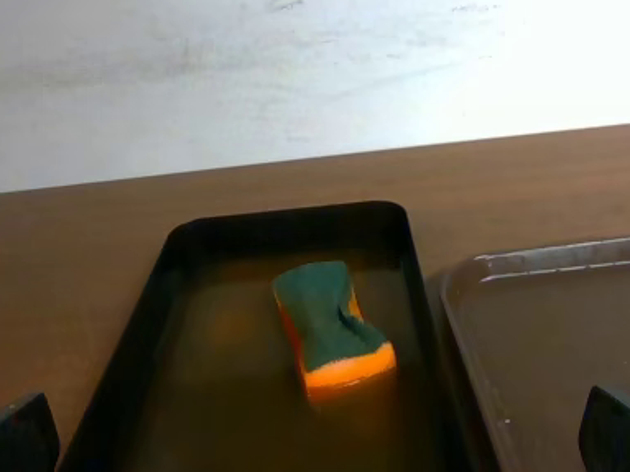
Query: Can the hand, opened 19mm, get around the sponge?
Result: nope
